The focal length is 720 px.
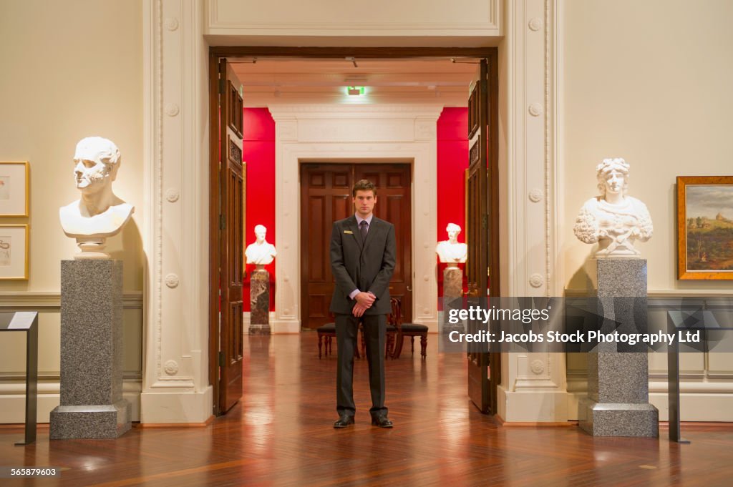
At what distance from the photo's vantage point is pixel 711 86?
584 cm

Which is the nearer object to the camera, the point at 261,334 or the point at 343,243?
the point at 343,243

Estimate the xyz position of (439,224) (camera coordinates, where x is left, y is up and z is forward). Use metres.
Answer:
(-1.42, 0.37, 13.95)

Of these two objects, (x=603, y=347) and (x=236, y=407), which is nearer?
(x=603, y=347)

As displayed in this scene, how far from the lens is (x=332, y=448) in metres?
4.72

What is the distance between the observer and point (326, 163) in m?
14.5

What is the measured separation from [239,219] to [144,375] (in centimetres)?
172

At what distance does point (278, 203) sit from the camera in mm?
13922

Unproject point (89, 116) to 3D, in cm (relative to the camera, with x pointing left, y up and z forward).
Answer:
(221, 102, 576)

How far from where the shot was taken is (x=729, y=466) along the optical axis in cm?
430

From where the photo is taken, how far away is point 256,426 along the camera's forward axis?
18.0 feet

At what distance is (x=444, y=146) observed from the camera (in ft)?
45.9

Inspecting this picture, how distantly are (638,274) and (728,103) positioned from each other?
5.79ft

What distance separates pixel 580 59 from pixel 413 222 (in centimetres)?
829

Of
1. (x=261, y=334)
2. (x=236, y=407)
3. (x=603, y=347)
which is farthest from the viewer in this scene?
(x=261, y=334)

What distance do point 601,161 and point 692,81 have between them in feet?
3.27

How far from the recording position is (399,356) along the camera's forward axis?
1038 centimetres

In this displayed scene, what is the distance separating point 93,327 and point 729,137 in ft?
16.8

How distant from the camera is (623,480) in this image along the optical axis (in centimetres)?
397

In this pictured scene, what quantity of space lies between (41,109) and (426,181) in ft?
29.1

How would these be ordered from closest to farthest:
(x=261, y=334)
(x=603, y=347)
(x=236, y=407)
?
(x=603, y=347) < (x=236, y=407) < (x=261, y=334)

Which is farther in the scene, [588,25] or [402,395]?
[402,395]

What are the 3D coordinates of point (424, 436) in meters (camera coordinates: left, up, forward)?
(-0.41, -1.37, 5.13)
